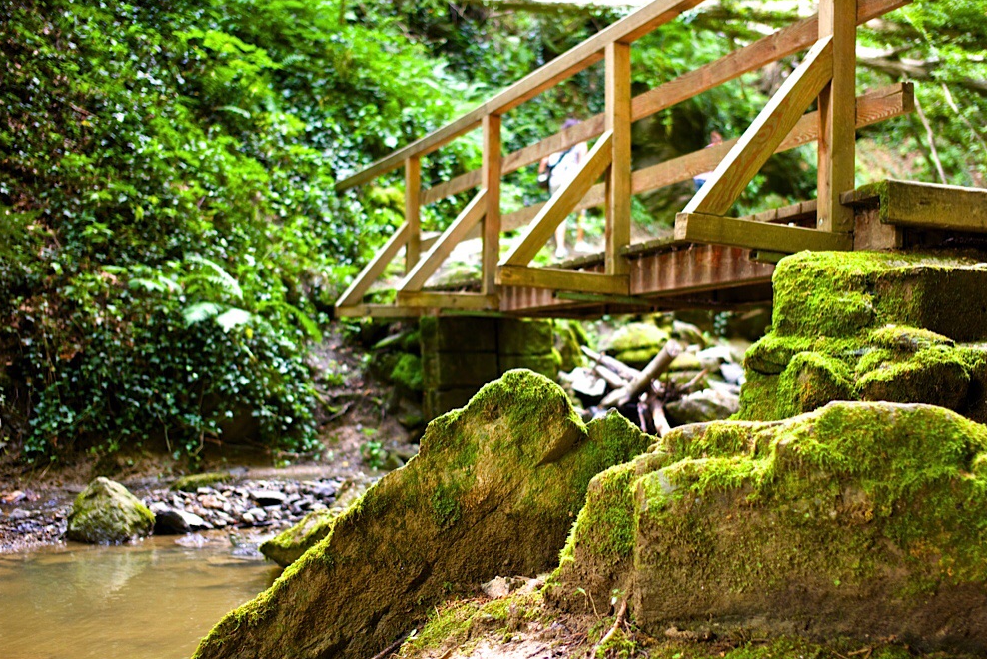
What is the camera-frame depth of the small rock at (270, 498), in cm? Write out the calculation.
Edges: (249, 497), (287, 497)
Physical size parallel to the image plane ≈ 34.5 cm
Size in the image = 287 − 249 = 38 px
Focal length ≈ 850 px
Distance = focal length × physical size / size in the image = 850 × 34.5 / 38 = 771.7 cm
